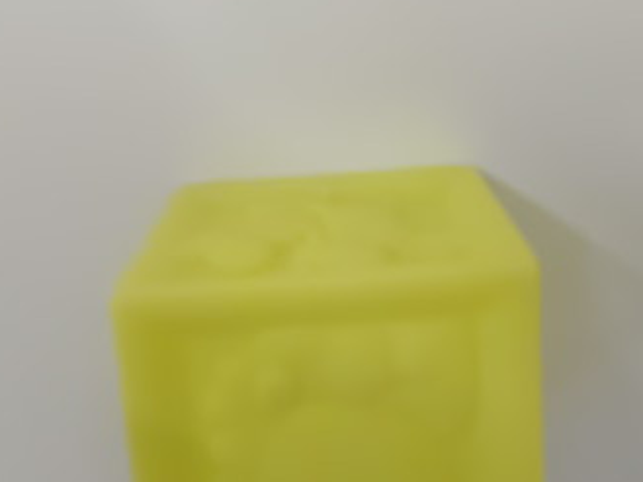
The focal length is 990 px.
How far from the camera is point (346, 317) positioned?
123mm

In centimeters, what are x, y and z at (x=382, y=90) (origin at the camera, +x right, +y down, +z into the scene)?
(1.0, -2.5, 16.3)

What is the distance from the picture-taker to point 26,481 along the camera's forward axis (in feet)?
0.606

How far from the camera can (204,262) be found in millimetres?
131

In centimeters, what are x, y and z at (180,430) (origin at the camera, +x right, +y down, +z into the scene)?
(-1.8, 2.4, 12.8)

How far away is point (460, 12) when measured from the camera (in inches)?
6.23

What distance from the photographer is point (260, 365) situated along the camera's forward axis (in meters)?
0.125

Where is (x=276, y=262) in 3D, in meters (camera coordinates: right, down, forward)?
(-0.006, 0.003, 0.129)

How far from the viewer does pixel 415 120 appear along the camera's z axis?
6.45 inches

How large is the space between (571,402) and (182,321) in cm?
8.4

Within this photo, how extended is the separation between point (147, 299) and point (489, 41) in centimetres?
7.2

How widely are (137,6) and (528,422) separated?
0.089m

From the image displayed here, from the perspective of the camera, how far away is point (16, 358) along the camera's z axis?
17.8cm

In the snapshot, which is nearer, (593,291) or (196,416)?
(196,416)

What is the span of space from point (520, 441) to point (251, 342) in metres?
0.038

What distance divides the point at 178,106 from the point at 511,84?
0.181 feet

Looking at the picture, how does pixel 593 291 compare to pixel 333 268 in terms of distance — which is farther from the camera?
pixel 593 291

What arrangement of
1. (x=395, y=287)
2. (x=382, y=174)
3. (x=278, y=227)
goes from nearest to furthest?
(x=395, y=287)
(x=278, y=227)
(x=382, y=174)

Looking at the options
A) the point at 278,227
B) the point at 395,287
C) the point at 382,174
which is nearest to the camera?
the point at 395,287

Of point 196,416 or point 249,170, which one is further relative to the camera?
point 249,170

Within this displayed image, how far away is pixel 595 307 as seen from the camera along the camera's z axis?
0.172 metres

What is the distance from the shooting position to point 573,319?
172 millimetres

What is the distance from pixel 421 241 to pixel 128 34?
0.206ft
